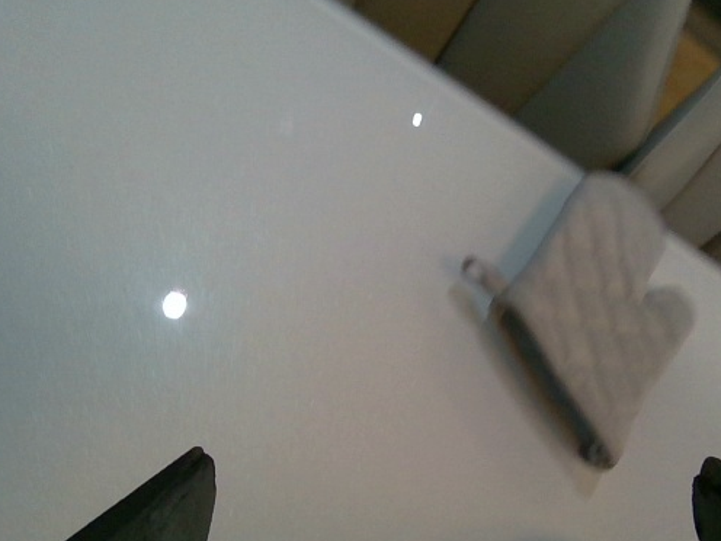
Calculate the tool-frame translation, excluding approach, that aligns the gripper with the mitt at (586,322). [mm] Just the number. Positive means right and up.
+130, -125

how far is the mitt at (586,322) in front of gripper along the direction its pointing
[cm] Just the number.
30.0

